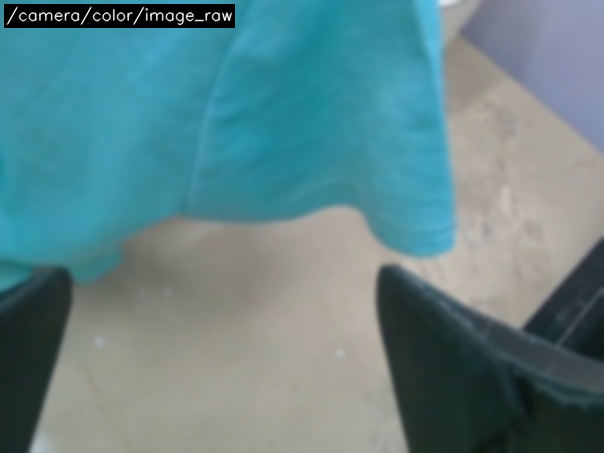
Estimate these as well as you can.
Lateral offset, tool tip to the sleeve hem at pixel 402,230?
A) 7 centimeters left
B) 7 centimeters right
B
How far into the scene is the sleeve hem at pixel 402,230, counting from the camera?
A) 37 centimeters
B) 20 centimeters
B
